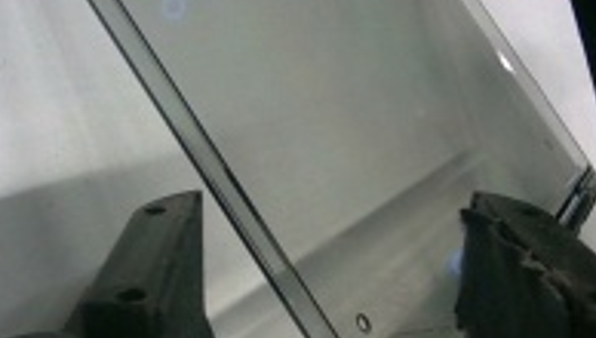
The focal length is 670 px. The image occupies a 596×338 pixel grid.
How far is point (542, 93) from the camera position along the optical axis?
39.6 centimetres

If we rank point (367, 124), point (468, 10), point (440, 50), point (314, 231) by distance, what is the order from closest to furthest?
1. point (314, 231)
2. point (367, 124)
3. point (440, 50)
4. point (468, 10)

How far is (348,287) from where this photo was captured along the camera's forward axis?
0.561ft

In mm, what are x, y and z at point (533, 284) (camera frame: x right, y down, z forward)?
(28, 14, 80)

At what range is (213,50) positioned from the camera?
0.15 meters

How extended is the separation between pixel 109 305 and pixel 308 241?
0.10 m

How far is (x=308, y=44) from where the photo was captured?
0.18 meters

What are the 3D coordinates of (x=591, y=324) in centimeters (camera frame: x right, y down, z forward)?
(3.1, 1.6, 7.0)

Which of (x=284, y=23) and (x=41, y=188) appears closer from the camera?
(x=41, y=188)

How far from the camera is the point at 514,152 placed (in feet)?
1.06

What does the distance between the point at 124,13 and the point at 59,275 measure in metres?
0.05

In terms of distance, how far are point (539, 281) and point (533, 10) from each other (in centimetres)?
37.2

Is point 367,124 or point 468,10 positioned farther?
point 468,10

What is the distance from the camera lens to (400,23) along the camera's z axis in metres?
0.24

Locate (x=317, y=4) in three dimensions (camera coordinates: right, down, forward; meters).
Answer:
(0.005, -0.046, 0.193)

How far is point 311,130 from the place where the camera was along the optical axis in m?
0.17

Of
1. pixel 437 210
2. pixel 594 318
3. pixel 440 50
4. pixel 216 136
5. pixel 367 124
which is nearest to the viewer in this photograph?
pixel 594 318

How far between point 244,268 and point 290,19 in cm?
7.2

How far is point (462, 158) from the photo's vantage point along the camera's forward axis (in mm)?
260

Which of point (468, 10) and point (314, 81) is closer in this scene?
point (314, 81)

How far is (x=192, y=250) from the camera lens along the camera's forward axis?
0.299ft

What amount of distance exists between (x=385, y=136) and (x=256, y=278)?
0.273ft
